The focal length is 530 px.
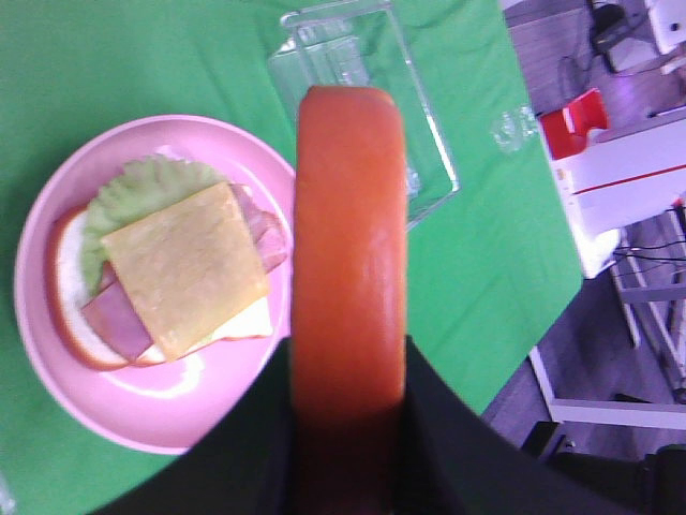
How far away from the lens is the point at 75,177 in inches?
11.77

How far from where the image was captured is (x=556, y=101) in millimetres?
2599

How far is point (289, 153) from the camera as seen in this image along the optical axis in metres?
0.440

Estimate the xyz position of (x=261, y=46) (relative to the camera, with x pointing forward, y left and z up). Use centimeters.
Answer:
(43.7, 6.6, 15.4)

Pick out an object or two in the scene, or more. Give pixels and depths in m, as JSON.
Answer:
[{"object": "open sandwich", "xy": [184, 268], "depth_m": 0.328}]

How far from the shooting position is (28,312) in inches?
10.59

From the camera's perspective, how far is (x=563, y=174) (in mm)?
1757

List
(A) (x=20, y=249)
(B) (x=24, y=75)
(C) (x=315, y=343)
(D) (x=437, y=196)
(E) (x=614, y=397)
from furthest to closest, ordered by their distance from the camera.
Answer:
(E) (x=614, y=397)
(D) (x=437, y=196)
(B) (x=24, y=75)
(A) (x=20, y=249)
(C) (x=315, y=343)

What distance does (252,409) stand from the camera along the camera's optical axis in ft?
0.280

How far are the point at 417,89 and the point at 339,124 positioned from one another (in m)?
0.438

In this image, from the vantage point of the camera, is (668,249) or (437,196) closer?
(437,196)

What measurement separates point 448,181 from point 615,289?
100.86 inches

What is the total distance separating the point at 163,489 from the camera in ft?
0.209

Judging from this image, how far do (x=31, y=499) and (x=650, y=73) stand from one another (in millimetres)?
4239

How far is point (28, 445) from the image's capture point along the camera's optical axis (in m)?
0.281

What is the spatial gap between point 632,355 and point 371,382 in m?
3.083

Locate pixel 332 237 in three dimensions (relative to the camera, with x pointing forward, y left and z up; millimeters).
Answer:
(85, 1, -1)

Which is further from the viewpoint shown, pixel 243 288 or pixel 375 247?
pixel 243 288
